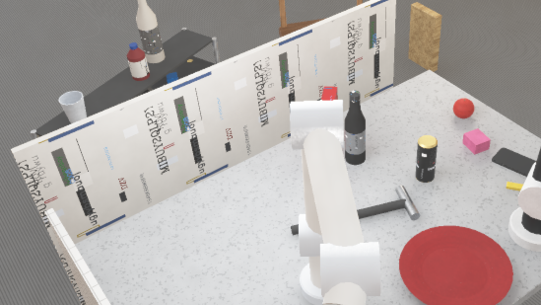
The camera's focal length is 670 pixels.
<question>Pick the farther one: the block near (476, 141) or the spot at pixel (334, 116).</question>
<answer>The block near (476, 141).</answer>
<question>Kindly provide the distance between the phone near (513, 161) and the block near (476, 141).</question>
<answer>Approx. 0.12 m.</answer>
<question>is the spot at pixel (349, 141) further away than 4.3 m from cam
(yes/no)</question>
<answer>No.</answer>
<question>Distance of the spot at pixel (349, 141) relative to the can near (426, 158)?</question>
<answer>Approx. 0.22 m.</answer>
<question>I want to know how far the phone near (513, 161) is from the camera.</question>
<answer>Approx. 1.85 m.</answer>
